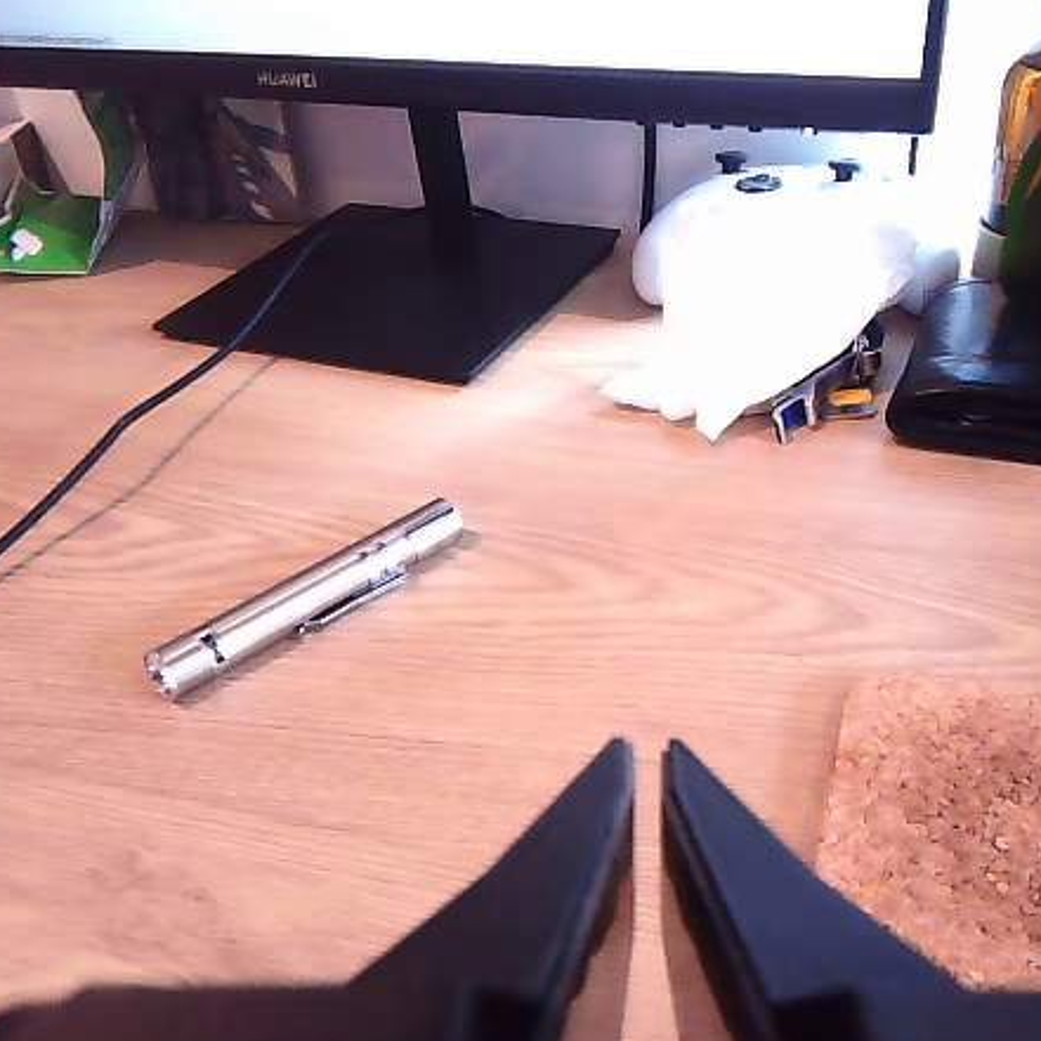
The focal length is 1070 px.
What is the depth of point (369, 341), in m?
0.516
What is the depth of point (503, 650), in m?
0.338
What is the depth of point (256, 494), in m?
0.420
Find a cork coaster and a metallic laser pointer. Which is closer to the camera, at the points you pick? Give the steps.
Cork coaster: at (1032, 827), depth ~ 26.4 cm
Metallic laser pointer: at (303, 600), depth ~ 34.5 cm
Depths: 26.4 < 34.5
Answer: cork coaster
